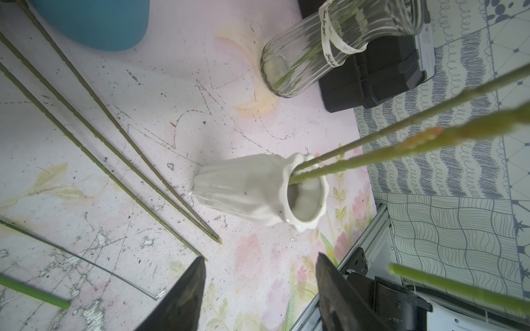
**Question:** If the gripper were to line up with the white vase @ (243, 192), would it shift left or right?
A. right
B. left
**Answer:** B.

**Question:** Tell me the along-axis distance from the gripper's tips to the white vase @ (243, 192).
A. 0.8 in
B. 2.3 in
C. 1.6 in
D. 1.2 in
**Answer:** B.

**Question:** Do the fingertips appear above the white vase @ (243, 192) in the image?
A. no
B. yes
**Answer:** A.

